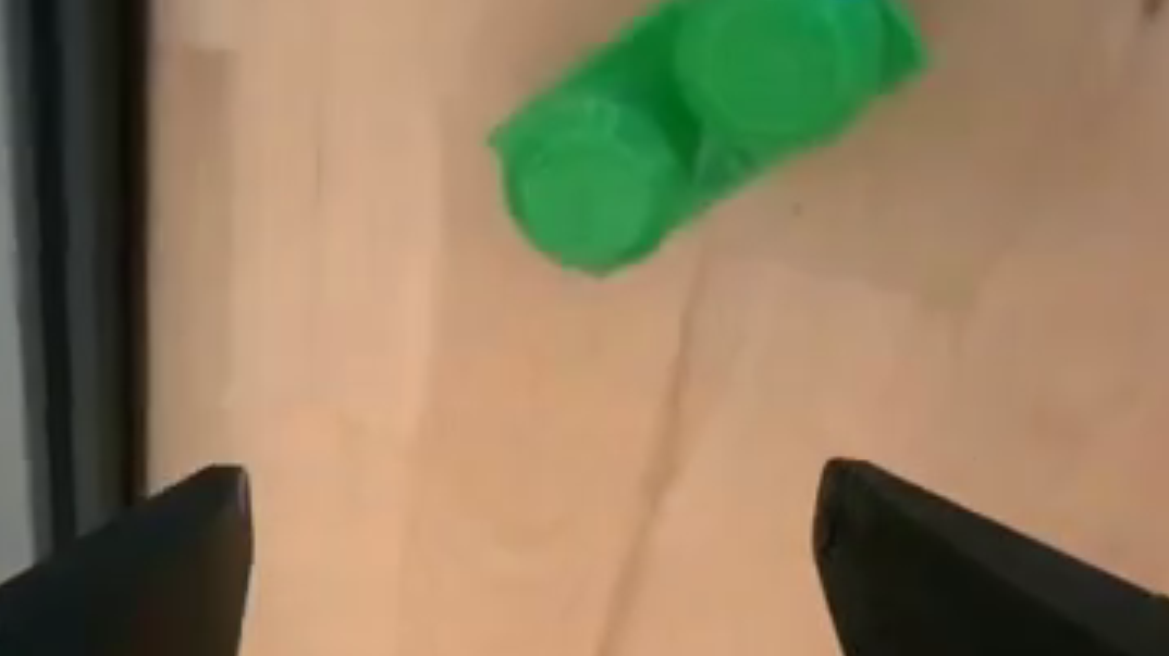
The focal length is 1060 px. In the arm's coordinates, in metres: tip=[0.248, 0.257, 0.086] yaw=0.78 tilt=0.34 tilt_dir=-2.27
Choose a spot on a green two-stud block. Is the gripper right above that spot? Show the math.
Green two-stud block: at (713, 73)
Spot straight below the gripper: (684, 260)
Offset right in the image ≈ 0.007 m
Offset up in the image ≈ 0.038 m
Image right, in the arm's axes = (cos(yaw), sin(yaw)) = (cos(0.78), sin(0.78)) = (0.711, 0.703)
Image up, in the arm's axes = (-sin(yaw), cos(yaw)) = (-0.703, 0.711)
Move = offset right · image right + offset up · image up = 0.007 · (0.711, 0.703) + 0.038 · (-0.703, 0.711) = (-0.022, 0.032) m
Target = tip + move = (0.248, 0.257) + (-0.022, 0.032) = (0.226, 0.289) m
Distance to move = √((-0.022)² + 0.032²) = 0.039 m
Lined up (within 0.02 m)? 0.039 ≥ 0.02, so no
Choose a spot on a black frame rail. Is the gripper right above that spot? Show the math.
Black frame rail: at (76, 119)
Spot straight below the gripper: (684, 260)
Offset right in the image ≈ -0.112 m
Offset up in the image ≈ 0.022 m
Image right, in the arm's axes = (cos(yaw), sin(yaw)) = (cos(0.78), sin(0.78)) = (0.711, 0.703)
Image up, in the arm's axes = (-sin(yaw), cos(yaw)) = (-0.703, 0.711)
Move = offset right · image right + offset up · image up = -0.112 · (0.711, 0.703) + 0.022 · (-0.703, 0.711) = (-0.095, -0.063) m
Target = tip + move = (0.248, 0.257) + (-0.095, -0.063) = (0.153, 0.194) m
Distance to move = √((-0.095)² + (-0.063)²) = 0.114 m
Lined up (within 0.02 m)? 0.114 ≥ 0.02, so no
